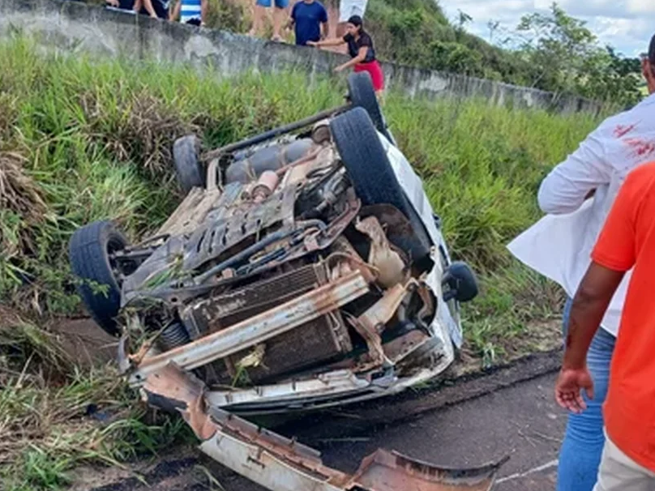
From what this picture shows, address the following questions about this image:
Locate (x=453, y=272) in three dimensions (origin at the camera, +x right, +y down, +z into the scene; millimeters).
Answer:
(594, 128, 3719)

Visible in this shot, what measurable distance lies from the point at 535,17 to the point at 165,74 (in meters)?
9.27

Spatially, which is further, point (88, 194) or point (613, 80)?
point (613, 80)

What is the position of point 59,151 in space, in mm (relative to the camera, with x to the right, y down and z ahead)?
(-1653, -578, 4912)

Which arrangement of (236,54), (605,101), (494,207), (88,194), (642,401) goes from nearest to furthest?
(642,401) → (88,194) → (494,207) → (236,54) → (605,101)

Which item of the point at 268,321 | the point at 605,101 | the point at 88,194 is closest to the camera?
the point at 268,321

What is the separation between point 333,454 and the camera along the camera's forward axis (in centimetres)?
352

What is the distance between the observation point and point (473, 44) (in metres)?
17.1

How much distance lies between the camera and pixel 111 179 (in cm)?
496

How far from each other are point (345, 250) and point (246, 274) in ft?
1.39

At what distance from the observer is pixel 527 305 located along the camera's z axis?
5.55m

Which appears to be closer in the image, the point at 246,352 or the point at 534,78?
the point at 246,352

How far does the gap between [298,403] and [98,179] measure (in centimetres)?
235

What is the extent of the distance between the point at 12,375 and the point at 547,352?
120 inches

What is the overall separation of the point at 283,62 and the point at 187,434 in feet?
17.4

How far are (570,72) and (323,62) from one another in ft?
22.5

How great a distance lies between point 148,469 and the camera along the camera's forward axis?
3.27 metres

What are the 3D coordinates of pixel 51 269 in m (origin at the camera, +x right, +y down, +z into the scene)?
(-1.48, 0.13, 4.29)

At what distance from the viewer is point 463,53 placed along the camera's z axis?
1391 centimetres

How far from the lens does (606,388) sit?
2.43 m

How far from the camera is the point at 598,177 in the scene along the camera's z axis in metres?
2.41

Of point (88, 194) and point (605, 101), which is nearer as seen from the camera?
point (88, 194)

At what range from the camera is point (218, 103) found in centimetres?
588
